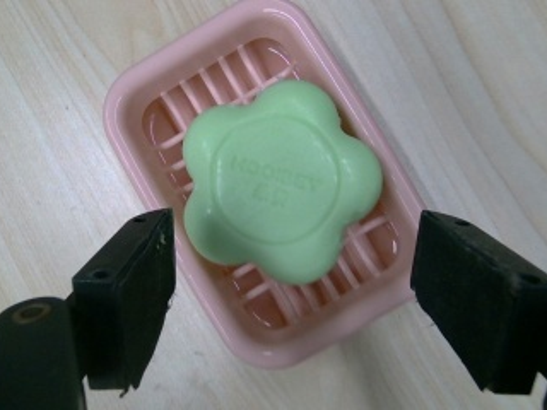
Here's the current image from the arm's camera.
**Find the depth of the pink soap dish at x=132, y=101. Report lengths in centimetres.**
13.5cm

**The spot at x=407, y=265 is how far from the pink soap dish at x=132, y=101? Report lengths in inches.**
4.6in

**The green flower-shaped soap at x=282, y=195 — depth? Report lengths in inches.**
4.3in

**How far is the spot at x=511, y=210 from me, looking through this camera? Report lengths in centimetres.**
15.9cm

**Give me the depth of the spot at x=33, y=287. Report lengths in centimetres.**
16.5cm

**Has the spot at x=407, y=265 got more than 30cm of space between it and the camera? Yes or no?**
no

